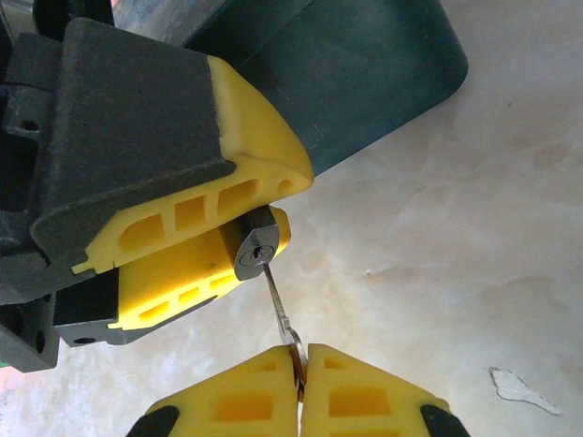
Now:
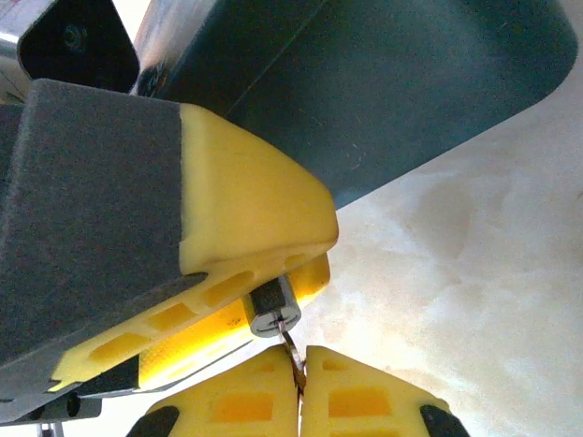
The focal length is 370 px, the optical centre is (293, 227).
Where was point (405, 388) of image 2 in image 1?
on the gripper
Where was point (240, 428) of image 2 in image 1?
on the gripper
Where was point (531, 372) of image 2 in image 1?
[491, 236]
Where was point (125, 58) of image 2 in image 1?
moved
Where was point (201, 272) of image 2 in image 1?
moved
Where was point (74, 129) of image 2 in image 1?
moved
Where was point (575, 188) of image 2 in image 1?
[506, 101]
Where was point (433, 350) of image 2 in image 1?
[408, 246]
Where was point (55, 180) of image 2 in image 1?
moved
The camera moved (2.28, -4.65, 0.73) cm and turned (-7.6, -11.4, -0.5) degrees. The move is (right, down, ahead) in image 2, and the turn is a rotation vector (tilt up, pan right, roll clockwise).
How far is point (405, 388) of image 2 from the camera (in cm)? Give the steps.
Same point in image 1: it moves with the camera, so can't triangulate
Depth ≈ 6.9 cm
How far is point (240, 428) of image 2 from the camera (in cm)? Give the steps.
Same point in image 1: it moves with the camera, so can't triangulate
Depth ≈ 5.8 cm
